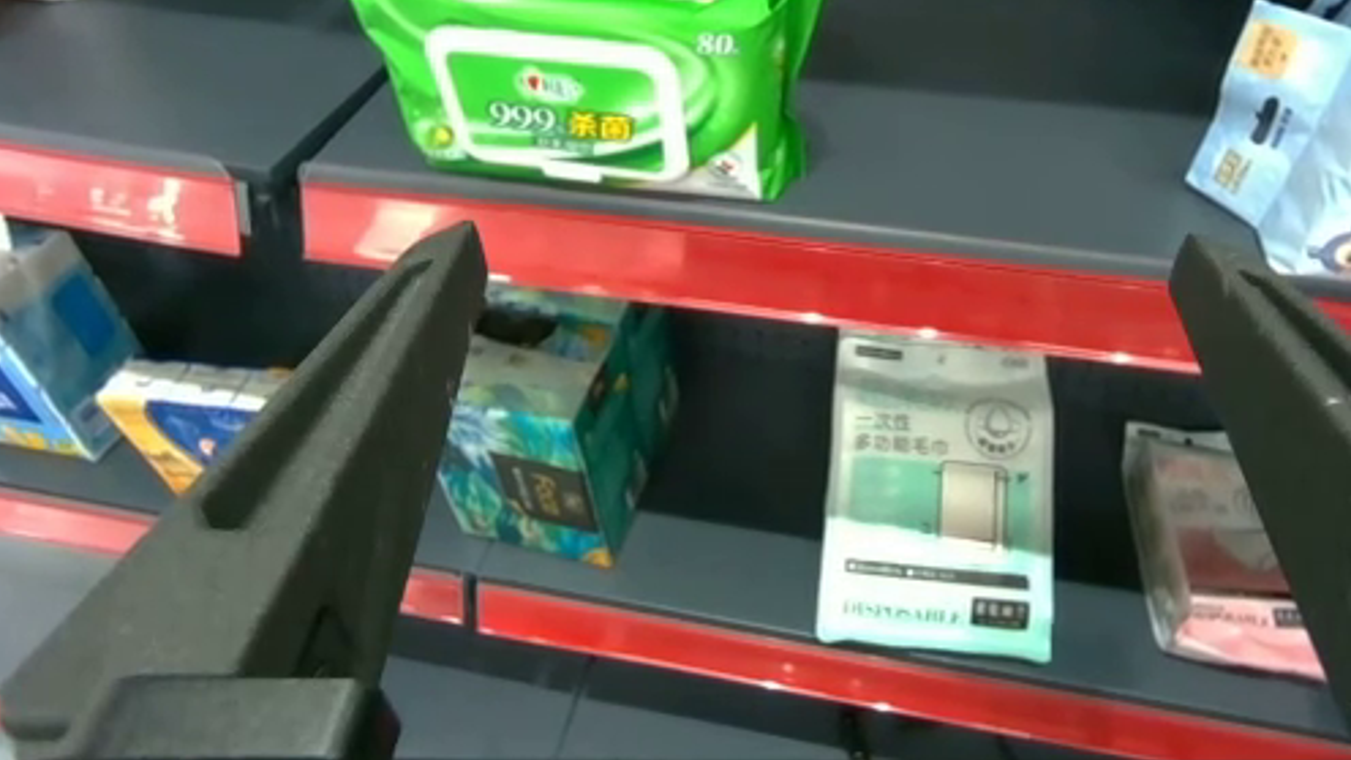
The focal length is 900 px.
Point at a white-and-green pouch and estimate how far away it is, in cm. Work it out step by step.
Pixel: (935, 488)
Endpoints: (830, 488), (1053, 505)
Size in the image = √((1053 − 830)² + (505 − 488)²) = 224 px
Actual size ≈ 17.0 cm
Distance = focal length × actual size ÷ size in the image = 900 × 17.0 ÷ 224 = 68.3 cm
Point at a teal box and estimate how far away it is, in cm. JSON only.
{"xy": [551, 429], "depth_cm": 61.5}
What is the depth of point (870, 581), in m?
0.67
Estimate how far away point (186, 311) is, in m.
0.94
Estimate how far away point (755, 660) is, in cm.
69.0
